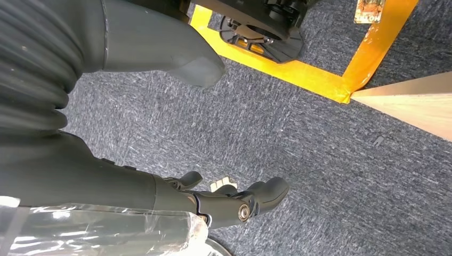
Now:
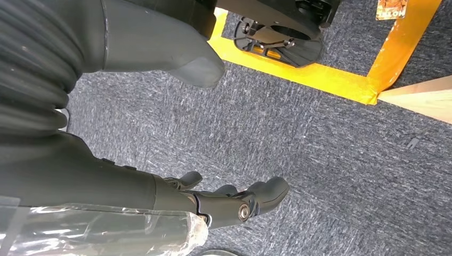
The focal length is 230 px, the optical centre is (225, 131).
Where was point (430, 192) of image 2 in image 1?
[390, 186]
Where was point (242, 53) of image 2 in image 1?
[227, 45]
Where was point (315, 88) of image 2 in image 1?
[294, 84]
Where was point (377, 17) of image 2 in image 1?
[355, 20]
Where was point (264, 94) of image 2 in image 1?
[245, 87]
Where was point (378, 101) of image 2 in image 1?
[350, 100]
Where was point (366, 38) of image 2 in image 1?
[344, 39]
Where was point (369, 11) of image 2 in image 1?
[348, 14]
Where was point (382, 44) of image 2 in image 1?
[358, 46]
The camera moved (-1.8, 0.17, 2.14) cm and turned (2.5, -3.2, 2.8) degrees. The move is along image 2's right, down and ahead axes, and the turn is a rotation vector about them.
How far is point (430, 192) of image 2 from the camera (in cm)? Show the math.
Same point in image 1: (390, 186)
Lens distortion: small
With the camera's turn undone = (390, 186) rotated by (-2.5, 3.2, -2.8) degrees = (415, 190)
Shift in x = 415 - 430 = -15 px
Pixels from centre = 415 - 225 = 190 px
Depth = (focal length · move right - pixels from centre · move ahead) / shift = (230 · (-1.8) - 190 · 2.14) / (-15) = (-414 - 406.6) / (-15) = -820.6 / (-15) = 54.7 cm
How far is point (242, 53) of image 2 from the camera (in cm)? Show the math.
Same point in image 1: (227, 45)
Lens distortion: small
With the camera's turn undone = (227, 45) rotated by (-2.5, 3.2, -2.8) degrees = (236, 56)
Shift in x = 236 - 242 = -6 px, too small to triangulate
Depth by eye ≈ 70.0 cm
